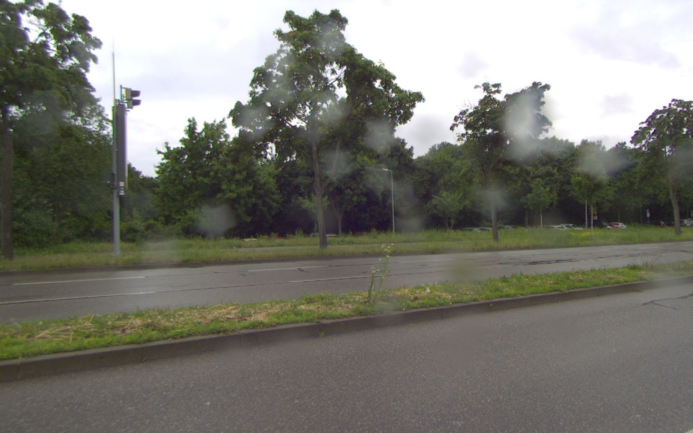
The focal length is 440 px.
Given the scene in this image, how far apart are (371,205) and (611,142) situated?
160 feet

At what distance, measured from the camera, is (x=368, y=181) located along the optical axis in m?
41.7

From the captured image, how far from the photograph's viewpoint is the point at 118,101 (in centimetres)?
1566

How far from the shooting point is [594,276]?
8.95 metres

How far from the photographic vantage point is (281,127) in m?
21.6

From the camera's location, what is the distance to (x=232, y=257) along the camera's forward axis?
56.1 ft

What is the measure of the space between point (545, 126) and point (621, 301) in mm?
19558

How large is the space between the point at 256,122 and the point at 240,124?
82.5 inches

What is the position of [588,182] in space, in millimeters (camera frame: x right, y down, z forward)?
(17407, -2389, 31516)

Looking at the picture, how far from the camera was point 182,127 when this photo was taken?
36072 mm

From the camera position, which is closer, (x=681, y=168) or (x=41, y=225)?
(x=41, y=225)

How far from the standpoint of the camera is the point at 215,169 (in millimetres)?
35319

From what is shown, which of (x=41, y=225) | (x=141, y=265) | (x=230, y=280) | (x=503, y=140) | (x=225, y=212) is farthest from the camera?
(x=225, y=212)

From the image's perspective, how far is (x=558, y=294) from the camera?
26.1 feet

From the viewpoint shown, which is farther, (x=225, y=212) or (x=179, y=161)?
(x=225, y=212)

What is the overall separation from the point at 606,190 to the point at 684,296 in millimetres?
65401

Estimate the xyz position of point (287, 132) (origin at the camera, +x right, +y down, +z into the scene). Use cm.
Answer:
(-298, -405, 2200)

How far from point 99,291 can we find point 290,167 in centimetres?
3934

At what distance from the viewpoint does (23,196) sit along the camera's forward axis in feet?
68.9

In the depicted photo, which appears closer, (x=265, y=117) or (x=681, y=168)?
(x=265, y=117)

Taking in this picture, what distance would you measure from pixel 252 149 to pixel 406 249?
929 centimetres

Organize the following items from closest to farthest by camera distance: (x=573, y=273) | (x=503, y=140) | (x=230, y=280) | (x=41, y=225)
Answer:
(x=573, y=273) < (x=230, y=280) < (x=41, y=225) < (x=503, y=140)

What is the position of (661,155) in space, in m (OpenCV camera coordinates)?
(28.86, -5.41, 40.10)
